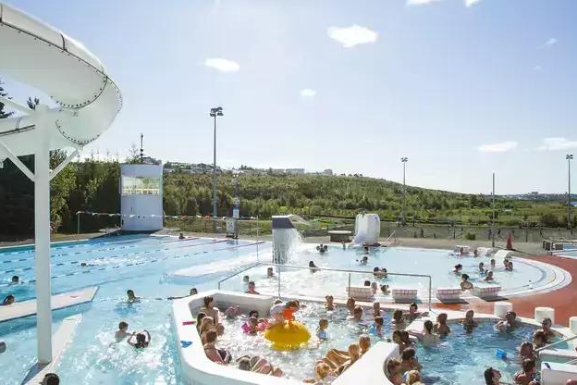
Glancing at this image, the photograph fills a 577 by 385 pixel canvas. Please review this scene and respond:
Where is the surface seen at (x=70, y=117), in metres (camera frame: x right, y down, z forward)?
(-3.29, -1.12, 6.99)

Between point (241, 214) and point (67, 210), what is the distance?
17.4 meters

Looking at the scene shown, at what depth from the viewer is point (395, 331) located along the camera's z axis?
8.30 m

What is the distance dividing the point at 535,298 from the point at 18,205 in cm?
2797

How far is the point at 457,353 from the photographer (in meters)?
8.70

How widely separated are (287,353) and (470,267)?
41.3 feet

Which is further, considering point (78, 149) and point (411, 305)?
point (411, 305)

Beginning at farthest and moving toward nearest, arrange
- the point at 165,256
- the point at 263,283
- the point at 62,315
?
the point at 165,256
the point at 263,283
the point at 62,315

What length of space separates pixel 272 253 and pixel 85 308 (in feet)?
29.9

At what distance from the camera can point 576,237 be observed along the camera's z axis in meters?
25.9

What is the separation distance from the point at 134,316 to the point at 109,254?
10.6 meters

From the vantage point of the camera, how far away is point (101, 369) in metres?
8.23

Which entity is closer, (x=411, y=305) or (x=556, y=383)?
(x=556, y=383)

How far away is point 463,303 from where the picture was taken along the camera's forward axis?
40.2 ft

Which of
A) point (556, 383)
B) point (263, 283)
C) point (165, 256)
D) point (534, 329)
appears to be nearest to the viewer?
point (556, 383)

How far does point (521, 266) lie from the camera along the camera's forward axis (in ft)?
59.6

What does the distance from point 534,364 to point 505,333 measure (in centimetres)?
215

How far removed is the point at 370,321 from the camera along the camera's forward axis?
1072cm

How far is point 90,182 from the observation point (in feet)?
110

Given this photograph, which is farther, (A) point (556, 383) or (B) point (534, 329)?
(B) point (534, 329)

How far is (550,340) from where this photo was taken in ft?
29.5

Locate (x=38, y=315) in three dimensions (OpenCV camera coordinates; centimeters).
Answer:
(-389, 191, 720)

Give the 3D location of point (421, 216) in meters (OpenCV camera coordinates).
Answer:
(13.03, 2.32, 44.50)
